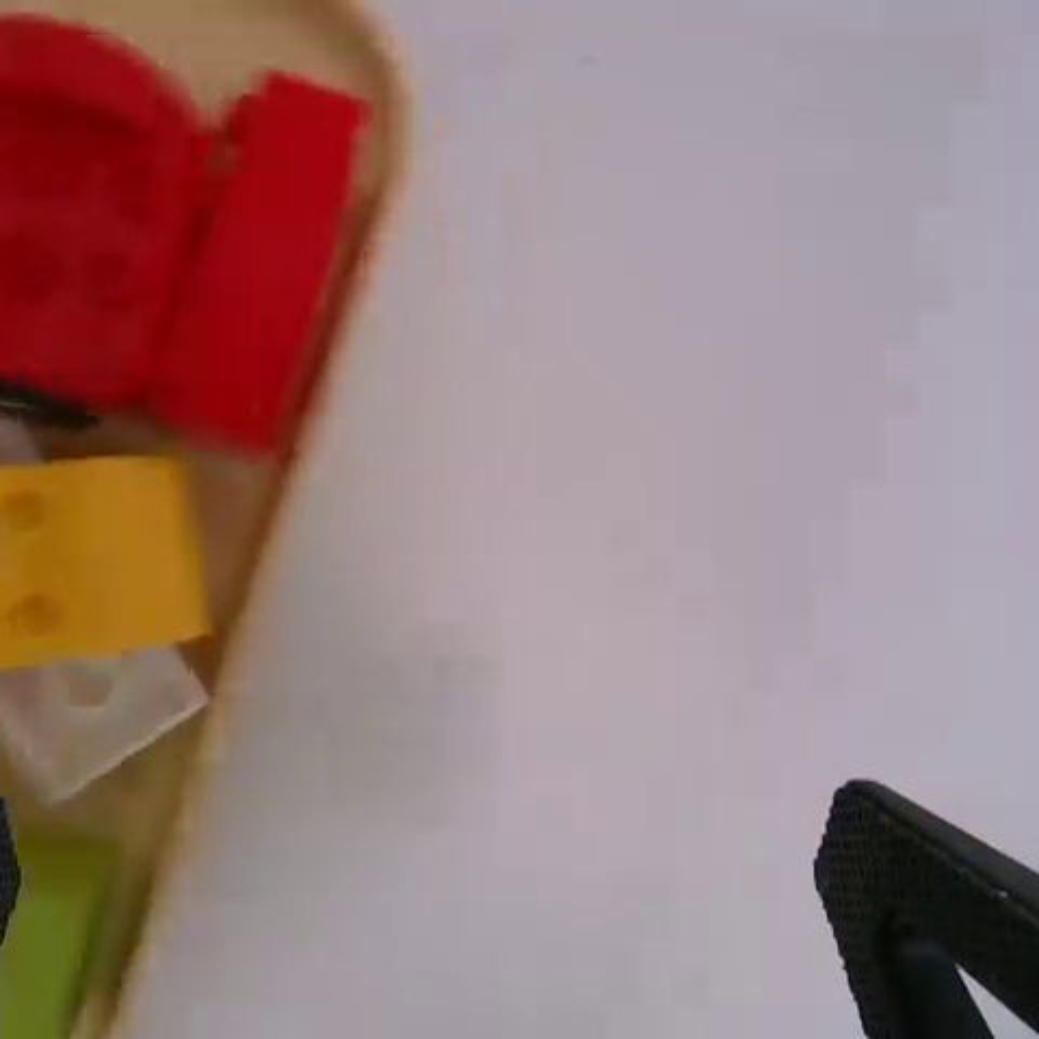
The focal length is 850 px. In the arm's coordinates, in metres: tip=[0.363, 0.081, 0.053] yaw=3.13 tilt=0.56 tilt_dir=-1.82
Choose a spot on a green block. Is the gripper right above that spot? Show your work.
Green block: at (42, 934)
Where the gripper would land: (363, 725)
Offset right in the image ≈ -0.055 m
Offset up in the image ≈ -0.028 m
Image right, in the arm's axes = (cos(yaw), sin(yaw)) = (cos(3.13), sin(3.13)) = (-1.000, 0.012)
Image up, in the arm's axes = (-sin(yaw), cos(yaw)) = (-0.012, -1.000)
Move = offset right · image right + offset up · image up = -0.055 · (-1.000, 0.012) + (-0.028) · (-0.012, -1.000) = (0.055, 0.027) m
New position = tip + move = (0.363, 0.081) + (0.055, 0.027) = (0.418, 0.108) m
Length of the move = √(0.055² + 0.027²) = 0.061 m
Lined up (within 0.02 m)? 0.061 ≥ 0.02, so no
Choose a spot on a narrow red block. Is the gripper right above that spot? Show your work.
Narrow red block: at (262, 247)
Where the gripper would land: (363, 725)
Offset right in the image ≈ -0.020 m
Offset up in the image ≈ 0.086 m
Image right, in the arm's axes = (cos(yaw), sin(yaw)) = (cos(3.13), sin(3.13)) = (-1.000, 0.012)
Image up, in the arm's axes = (-sin(yaw), cos(yaw)) = (-0.012, -1.000)
Move = offset right · image right + offset up · image up = -0.020 · (-1.000, 0.012) + 0.086 · (-0.012, -1.000) = (0.019, -0.086) m
New position = tip + move = (0.363, 0.081) + (0.019, -0.086) = (0.382, -0.005) m
Length of the move = √(0.019² + (-0.086)²) = 0.088 m
Lined up (within 0.02 m)? 0.088 ≥ 0.02, so no
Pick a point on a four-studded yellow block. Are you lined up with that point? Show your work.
Four-studded yellow block: at (11, 568)
Where the gripper would land: (363, 725)
Offset right in the image ≈ -0.058 m
Offset up in the image ≈ 0.031 m
Image right, in the arm's axes = (cos(yaw), sin(yaw)) = (cos(3.13), sin(3.13)) = (-1.000, 0.012)
Image up, in the arm's axes = (-sin(yaw), cos(yaw)) = (-0.012, -1.000)
Move = offset right · image right + offset up · image up = -0.058 · (-1.000, 0.012) + 0.031 · (-0.012, -1.000) = (0.058, -0.032) m
New position = tip + move = (0.363, 0.081) + (0.058, -0.032) = (0.421, 0.049) m
Length of the move = √(0.058² + (-0.032)²) = 0.066 m
Lined up (within 0.02 m)? 0.066 ≥ 0.02, so no
